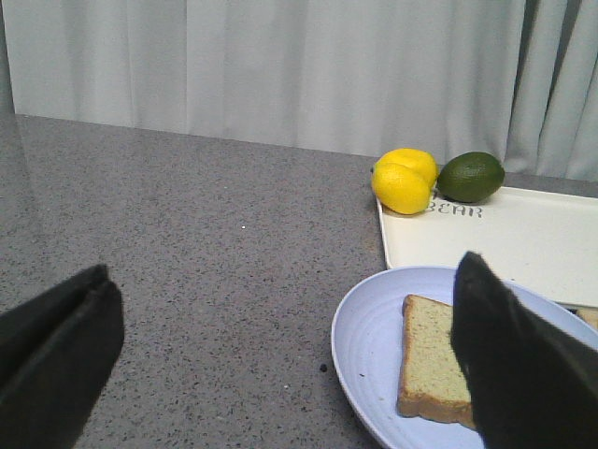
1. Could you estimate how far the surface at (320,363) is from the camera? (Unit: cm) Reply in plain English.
The surface at (320,363) lies at roughly 35.7 cm from the camera.
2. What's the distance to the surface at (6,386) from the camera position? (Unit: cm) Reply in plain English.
The range from the camera to the surface at (6,386) is 6.4 cm.
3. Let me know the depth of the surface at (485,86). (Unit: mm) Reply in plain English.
Along the camera's viewing axis, the surface at (485,86) is 712 mm out.
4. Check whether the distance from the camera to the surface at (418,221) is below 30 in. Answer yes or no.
yes
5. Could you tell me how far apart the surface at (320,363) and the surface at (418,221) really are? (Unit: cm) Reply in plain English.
Measured in 3D, the distance from the surface at (320,363) to the surface at (418,221) is 27.4 cm.
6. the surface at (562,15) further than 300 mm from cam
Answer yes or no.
yes
